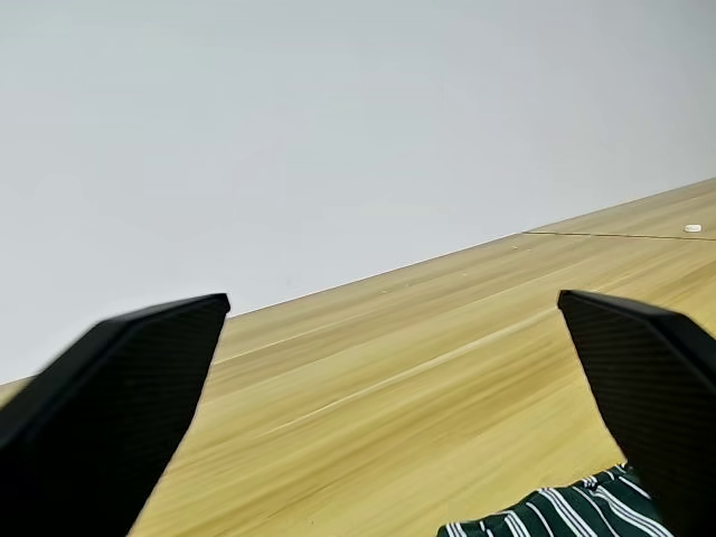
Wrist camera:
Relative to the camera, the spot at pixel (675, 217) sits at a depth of 70 cm.
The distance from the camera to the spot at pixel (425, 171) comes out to 68 cm.
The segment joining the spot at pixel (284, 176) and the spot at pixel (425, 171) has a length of 28 cm.
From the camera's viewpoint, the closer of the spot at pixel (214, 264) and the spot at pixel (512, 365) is the spot at pixel (512, 365).
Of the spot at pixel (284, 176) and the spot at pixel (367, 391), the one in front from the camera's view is the spot at pixel (367, 391).
